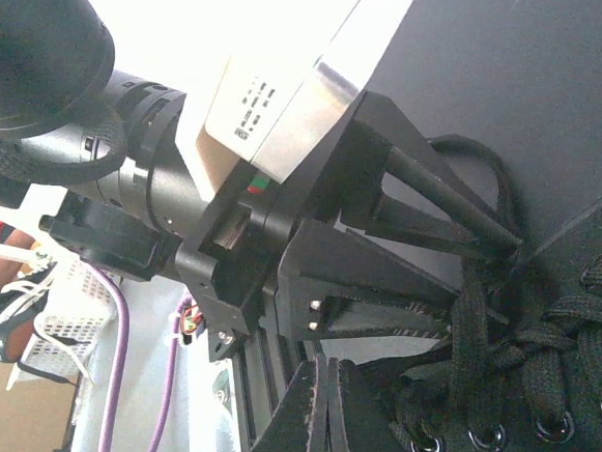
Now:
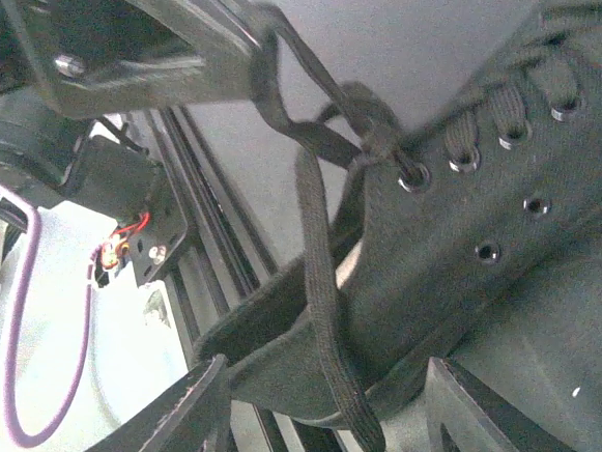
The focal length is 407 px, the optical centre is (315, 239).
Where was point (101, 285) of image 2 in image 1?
[185, 341]
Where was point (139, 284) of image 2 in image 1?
[211, 359]
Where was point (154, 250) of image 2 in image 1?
[222, 334]
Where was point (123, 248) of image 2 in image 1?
[200, 316]
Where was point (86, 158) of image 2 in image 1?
[166, 242]
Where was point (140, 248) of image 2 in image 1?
[214, 320]
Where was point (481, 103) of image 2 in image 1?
[515, 363]
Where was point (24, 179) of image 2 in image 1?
[113, 269]
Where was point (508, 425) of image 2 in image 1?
on the gripper
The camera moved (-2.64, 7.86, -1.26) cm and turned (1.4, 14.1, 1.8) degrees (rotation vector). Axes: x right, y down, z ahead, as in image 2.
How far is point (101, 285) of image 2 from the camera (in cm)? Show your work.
In image 1: (185, 341)
Lens distortion: small
Without the rotation = (185, 341) rotated by (-1.4, -14.1, -1.8) degrees = (65, 371)
Disparity in y = 371 - 285 = 86 px
Pixels from centre = 371 - 239 = 132 px
Depth = (focal length * move down - pixels from centre * move ahead) / disparity = (407 * 7.86 - 132 * (-1.26)) / 86 = (3199.02 - (-166.32)) / 86 = 3365.34 / 86 = 39.1 cm
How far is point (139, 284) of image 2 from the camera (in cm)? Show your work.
In image 1: (211, 359)
Lens distortion: small
Without the rotation = (211, 359) rotated by (-1.4, -14.1, -1.8) degrees = (98, 388)
Disparity in y = 388 - 284 = 104 px
Pixels from centre = 388 - 239 = 149 px
Depth = (focal length * move down - pixels from centre * move ahead) / disparity = (407 * 7.86 - 149 * (-1.26)) / 104 = (3199.02 - (-187.74)) / 104 = 3386.76 / 104 = 32.6 cm
